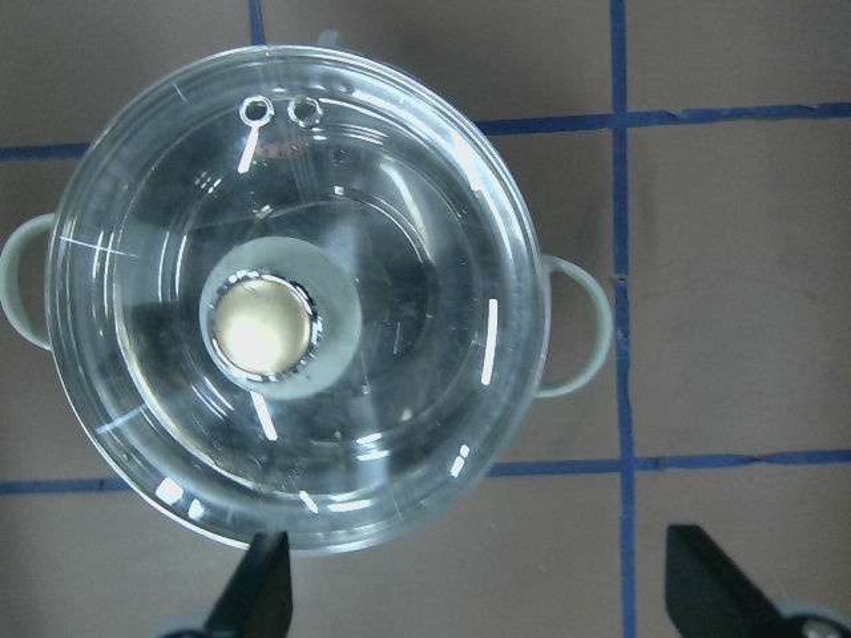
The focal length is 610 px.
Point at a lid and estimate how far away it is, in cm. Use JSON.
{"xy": [297, 295], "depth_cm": 23.7}
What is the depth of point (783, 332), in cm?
42.4
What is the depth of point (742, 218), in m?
0.417
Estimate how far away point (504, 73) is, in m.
0.411
